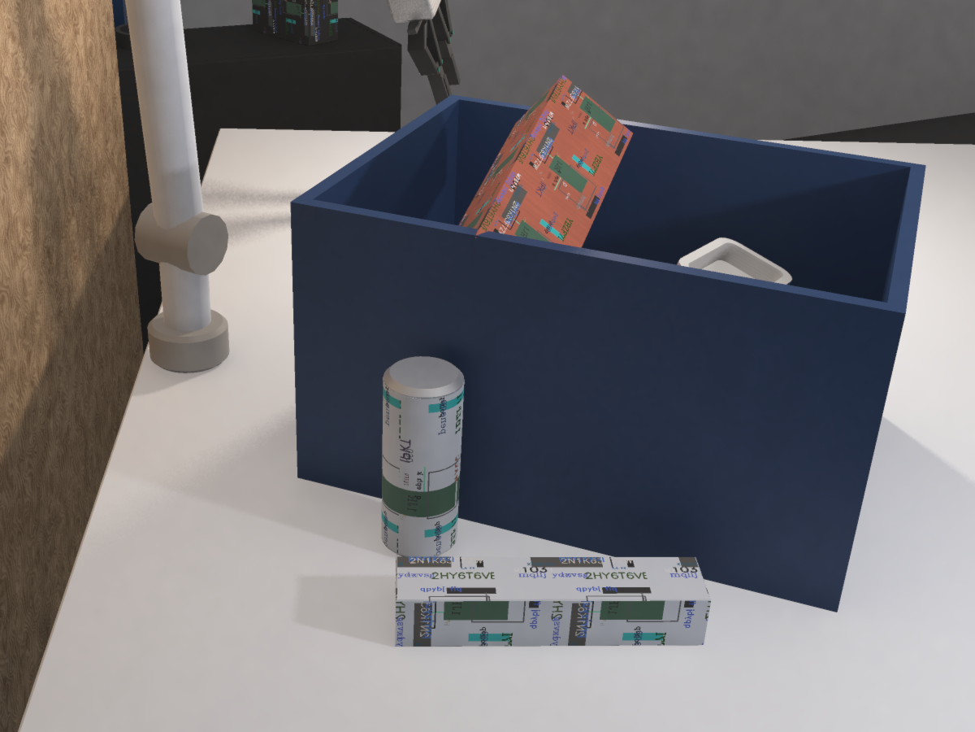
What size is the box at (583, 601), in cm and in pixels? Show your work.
Actual span ≈ 19.6 cm
Opposite edges: (395, 601), (710, 601)
Apparent span = 710 − 395 = 315 px
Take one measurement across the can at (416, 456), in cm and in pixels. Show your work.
Actual span ≈ 5.2 cm
Opposite edges: (382, 456), (460, 457)
Apparent span = √((460 − 382)² + (457 − 456)²) = 78 px
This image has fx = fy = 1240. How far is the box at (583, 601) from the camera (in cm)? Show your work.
Depth = focal length × actual span ÷ apparent span = 1240 × 19.6 ÷ 315 = 77.2 cm
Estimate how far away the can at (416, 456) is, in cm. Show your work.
Depth = focal length × actual span ÷ apparent span = 1240 × 5.2 ÷ 78 = 82.7 cm
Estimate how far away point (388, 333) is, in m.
0.850
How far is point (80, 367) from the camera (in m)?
1.425
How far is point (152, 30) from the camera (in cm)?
93.3
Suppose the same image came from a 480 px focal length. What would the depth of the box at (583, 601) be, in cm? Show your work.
Depth = focal length × actual span ÷ apparent span = 480 × 19.6 ÷ 315 = 29.9 cm
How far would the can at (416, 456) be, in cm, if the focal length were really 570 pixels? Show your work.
Depth = focal length × actual span ÷ apparent span = 570 × 5.2 ÷ 78 = 38.0 cm
